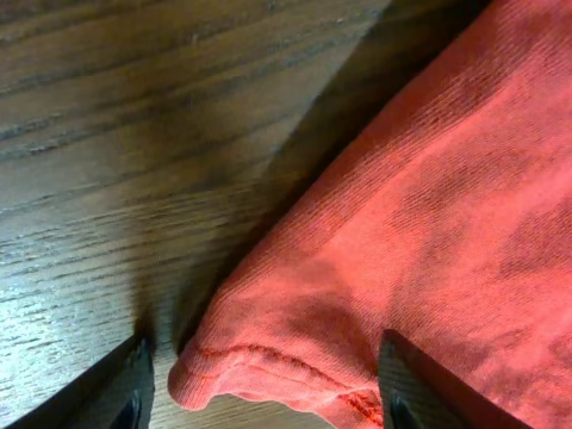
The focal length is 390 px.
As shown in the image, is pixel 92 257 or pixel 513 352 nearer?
pixel 92 257

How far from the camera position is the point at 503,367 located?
4.62 inches

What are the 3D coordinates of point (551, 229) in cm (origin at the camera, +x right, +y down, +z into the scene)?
(6.5, 0.4, 9.7)

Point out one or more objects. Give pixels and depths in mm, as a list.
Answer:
- stitched sleeve hem (267, 365): 96 mm

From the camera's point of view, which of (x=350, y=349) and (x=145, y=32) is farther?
(x=350, y=349)

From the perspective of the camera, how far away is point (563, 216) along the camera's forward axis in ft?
0.315

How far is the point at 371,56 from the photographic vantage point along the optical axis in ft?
0.248

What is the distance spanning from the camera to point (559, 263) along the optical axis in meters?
0.101

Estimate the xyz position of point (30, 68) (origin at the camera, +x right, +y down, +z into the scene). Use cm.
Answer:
(-4.3, -2.5, 6.3)

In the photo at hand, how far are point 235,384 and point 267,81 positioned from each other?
0.243 ft

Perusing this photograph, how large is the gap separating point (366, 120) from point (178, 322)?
6.5cm

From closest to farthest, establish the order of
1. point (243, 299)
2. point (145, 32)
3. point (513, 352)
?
point (145, 32) → point (243, 299) → point (513, 352)

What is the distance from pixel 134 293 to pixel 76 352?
2.3 centimetres

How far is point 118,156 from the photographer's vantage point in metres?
0.073

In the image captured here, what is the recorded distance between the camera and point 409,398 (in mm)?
77

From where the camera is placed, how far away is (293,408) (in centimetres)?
11.2

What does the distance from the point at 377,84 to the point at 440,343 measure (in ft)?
0.239

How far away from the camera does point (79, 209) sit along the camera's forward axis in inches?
3.00
